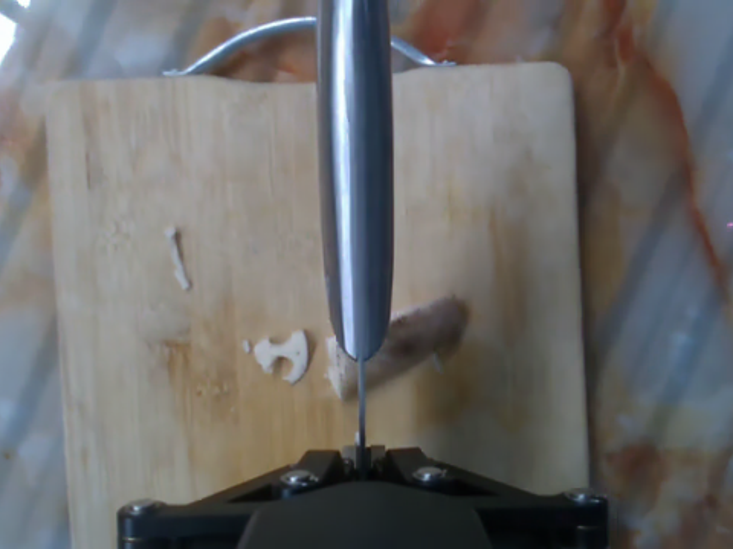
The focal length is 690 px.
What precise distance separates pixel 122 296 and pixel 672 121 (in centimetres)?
26.6

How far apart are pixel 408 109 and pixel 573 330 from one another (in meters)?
0.124

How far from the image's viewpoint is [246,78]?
318 mm

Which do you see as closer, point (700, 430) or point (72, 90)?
point (72, 90)

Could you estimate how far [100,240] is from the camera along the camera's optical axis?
0.306 meters

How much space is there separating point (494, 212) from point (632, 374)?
0.106 meters

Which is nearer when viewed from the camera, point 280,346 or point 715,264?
point 280,346

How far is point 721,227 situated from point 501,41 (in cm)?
13.7

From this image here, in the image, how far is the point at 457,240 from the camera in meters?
0.307

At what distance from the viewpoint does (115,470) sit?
12.23 inches

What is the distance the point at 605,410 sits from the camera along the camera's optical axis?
0.330m

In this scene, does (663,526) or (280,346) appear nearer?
(280,346)

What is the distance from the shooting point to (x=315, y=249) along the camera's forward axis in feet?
1.006

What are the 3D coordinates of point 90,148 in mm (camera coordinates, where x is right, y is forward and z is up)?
(-120, 304, 55)

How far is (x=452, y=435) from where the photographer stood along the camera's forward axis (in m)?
0.311

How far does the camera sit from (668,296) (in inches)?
12.91

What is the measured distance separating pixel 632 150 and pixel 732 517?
18.4 centimetres

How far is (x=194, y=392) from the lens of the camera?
309mm

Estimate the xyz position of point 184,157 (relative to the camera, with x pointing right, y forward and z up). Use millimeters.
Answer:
(-80, 305, 51)

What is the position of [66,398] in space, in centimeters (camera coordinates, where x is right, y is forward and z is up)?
(-13.3, 30.9, -5.5)

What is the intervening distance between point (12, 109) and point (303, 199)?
140mm
